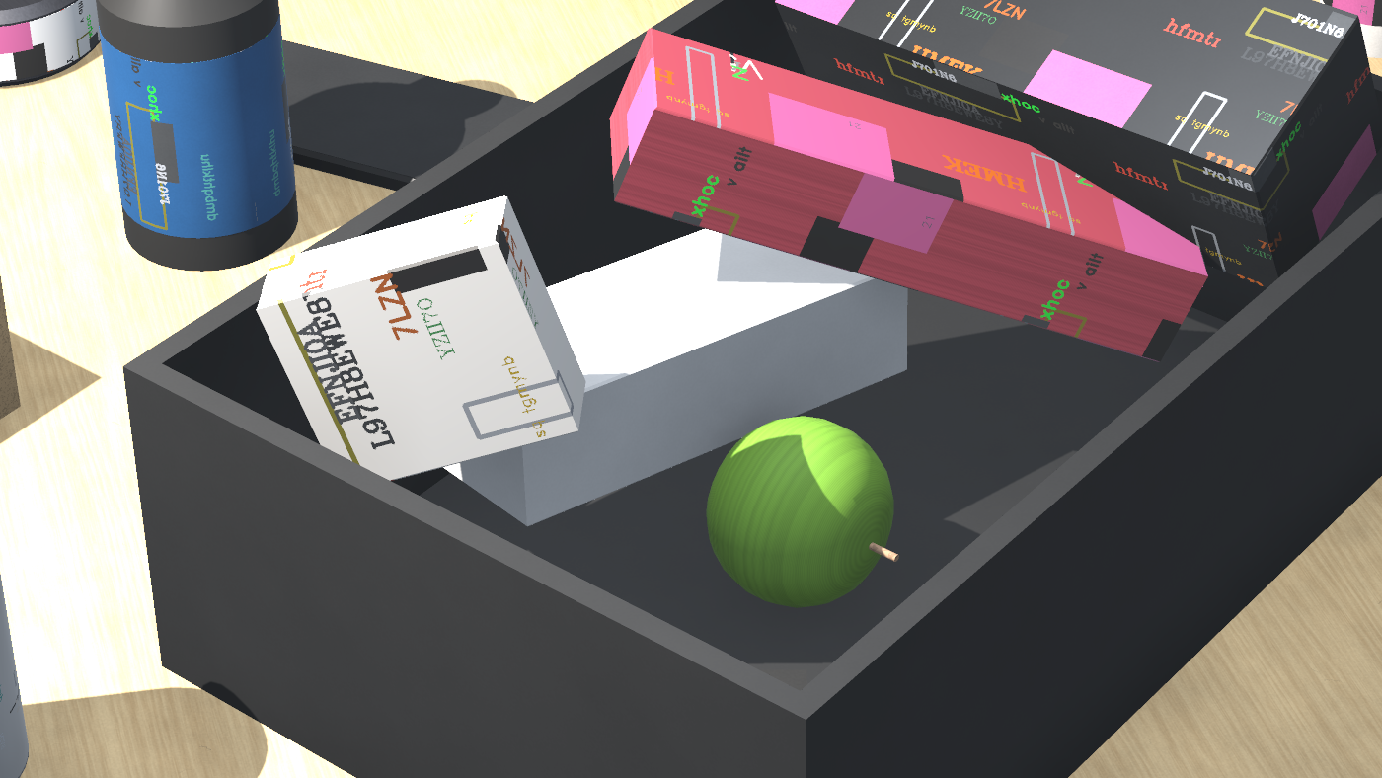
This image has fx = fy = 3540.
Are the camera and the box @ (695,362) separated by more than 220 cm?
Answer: No
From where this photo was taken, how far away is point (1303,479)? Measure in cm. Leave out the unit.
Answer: 116.2
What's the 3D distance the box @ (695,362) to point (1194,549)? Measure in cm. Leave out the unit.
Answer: 16.8
